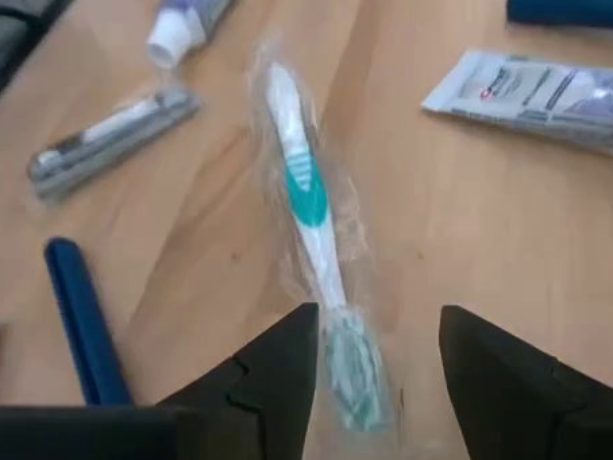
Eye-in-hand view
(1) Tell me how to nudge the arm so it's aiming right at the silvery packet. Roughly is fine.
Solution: left by 11 centimeters, then up by 3 centimeters
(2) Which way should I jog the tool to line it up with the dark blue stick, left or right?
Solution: left
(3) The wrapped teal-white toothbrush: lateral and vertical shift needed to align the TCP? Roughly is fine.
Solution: left by 2 centimeters, then up by 2 centimeters
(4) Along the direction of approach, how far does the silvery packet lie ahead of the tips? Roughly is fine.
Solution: roughly 10 centimeters
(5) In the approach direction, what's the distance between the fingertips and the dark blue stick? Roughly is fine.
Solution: roughly 3 centimeters
